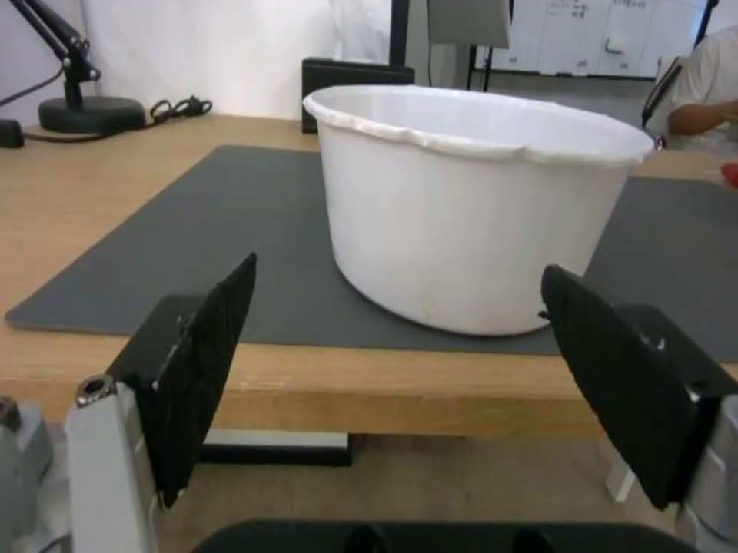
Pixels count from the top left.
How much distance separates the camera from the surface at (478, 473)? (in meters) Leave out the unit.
1.150

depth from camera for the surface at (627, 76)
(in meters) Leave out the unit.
2.753

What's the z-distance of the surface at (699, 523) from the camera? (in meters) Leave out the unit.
0.071

